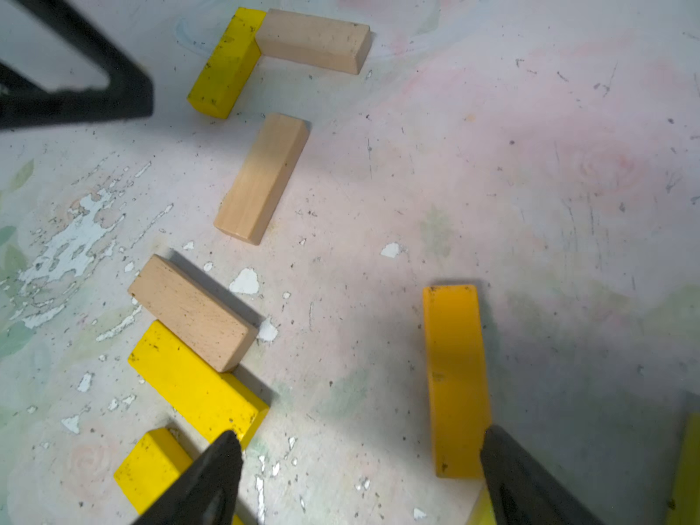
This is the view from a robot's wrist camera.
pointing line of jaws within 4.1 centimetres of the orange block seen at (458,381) No
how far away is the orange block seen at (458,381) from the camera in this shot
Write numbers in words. Fifteen centimetres
